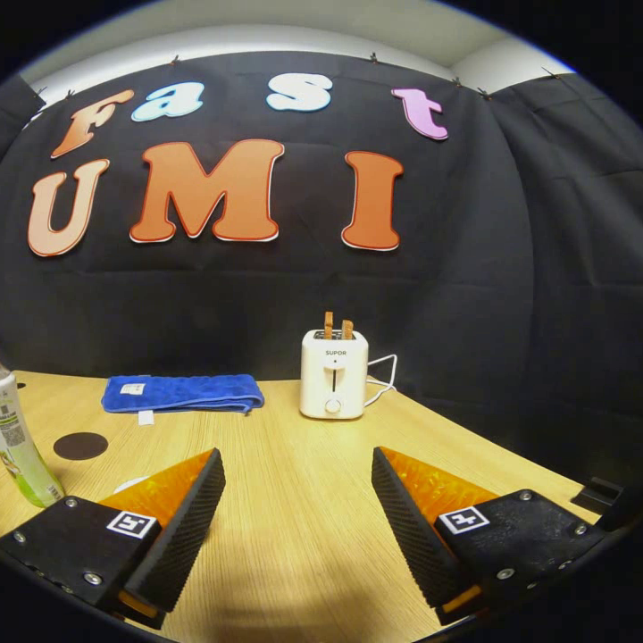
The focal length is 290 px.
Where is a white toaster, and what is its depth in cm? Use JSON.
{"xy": [333, 374], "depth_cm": 52.9}
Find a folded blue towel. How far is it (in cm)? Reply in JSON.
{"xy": [180, 393], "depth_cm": 59.6}
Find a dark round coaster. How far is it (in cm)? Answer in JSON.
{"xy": [79, 444], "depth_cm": 34.3}
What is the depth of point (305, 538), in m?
0.210
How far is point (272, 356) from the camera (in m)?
0.778
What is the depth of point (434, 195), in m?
0.714
